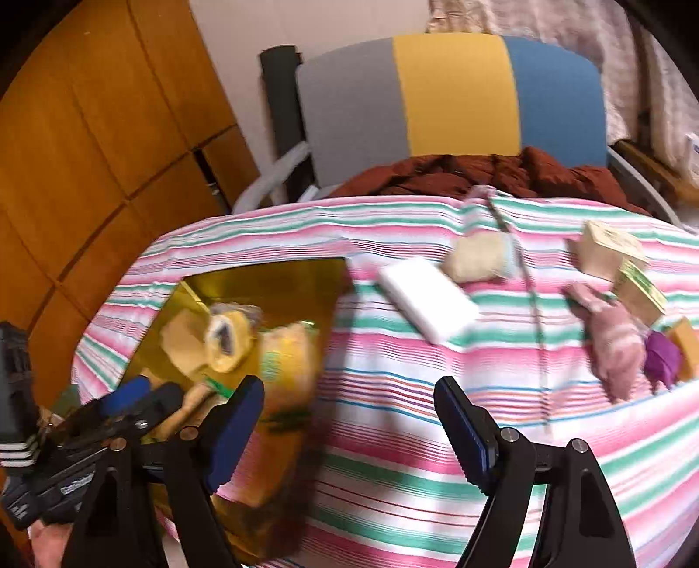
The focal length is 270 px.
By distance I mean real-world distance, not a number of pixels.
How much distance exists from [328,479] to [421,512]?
0.07 metres

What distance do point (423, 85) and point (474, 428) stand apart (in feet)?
3.01

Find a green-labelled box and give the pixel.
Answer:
(640, 293)

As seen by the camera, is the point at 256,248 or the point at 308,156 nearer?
the point at 256,248

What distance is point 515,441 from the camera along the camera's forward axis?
0.219ft

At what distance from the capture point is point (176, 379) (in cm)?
28.4

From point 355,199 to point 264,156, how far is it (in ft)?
3.71

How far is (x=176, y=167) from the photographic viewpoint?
0.82 meters

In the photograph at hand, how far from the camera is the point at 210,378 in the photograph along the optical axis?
0.25 m

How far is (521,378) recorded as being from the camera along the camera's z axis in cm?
18.2

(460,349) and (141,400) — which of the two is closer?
(141,400)

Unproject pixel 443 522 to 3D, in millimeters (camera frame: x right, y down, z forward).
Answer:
(68, 152, 135)

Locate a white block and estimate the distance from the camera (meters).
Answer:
(428, 297), 0.235 meters

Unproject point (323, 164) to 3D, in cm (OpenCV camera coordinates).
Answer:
(-9.1, -53.2, 90.9)

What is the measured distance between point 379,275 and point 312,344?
9.5cm

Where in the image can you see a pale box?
(607, 249)

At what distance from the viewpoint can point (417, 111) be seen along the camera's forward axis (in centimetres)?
66.7

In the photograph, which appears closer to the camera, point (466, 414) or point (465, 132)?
point (466, 414)

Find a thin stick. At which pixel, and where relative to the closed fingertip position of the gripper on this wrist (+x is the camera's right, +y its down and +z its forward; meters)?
[538, 314], offset (0.183, -0.028, 0.084)

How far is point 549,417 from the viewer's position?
155 mm

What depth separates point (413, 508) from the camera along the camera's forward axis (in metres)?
0.15
